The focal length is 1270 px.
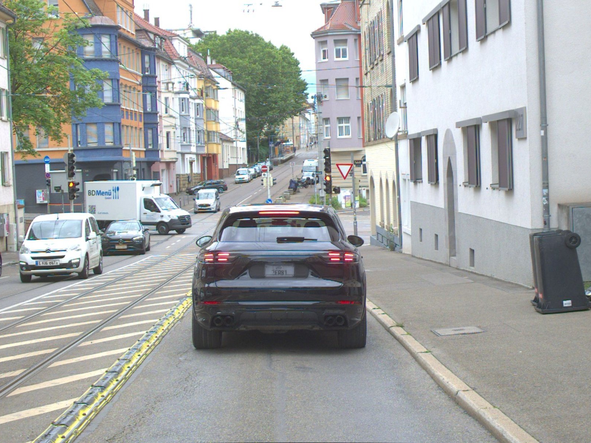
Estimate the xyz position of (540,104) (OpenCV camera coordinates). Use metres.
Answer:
(3.97, -1.88, 20.50)

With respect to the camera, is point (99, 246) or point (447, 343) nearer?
point (447, 343)

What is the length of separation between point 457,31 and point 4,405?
20251 mm

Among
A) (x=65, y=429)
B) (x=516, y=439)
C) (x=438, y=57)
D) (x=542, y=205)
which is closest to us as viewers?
(x=516, y=439)

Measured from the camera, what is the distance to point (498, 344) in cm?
1407

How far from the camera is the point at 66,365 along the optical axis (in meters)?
13.7

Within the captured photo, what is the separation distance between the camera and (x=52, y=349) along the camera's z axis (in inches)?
606

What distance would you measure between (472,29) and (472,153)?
105 inches

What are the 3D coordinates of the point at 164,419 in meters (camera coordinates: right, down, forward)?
(-1.01, 1.52, 9.76)

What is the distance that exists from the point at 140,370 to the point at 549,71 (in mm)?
10367

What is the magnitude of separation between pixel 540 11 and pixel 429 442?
12.9m

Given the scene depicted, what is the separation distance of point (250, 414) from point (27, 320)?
1089 cm

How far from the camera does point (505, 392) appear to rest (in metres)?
10.6

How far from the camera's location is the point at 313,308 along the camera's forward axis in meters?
13.4

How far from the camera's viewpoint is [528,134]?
21683 mm

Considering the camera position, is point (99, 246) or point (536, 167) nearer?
point (536, 167)

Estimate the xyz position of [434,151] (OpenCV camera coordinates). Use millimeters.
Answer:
(3790, -1897, 34563)

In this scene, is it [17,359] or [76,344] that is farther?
[76,344]

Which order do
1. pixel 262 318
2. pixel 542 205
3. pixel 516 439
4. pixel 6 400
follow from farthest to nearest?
pixel 542 205 > pixel 262 318 > pixel 6 400 > pixel 516 439

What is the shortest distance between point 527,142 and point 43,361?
34.0ft

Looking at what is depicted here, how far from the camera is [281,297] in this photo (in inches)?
520

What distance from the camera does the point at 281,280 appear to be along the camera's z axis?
13319 millimetres

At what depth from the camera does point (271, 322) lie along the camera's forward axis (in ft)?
43.7
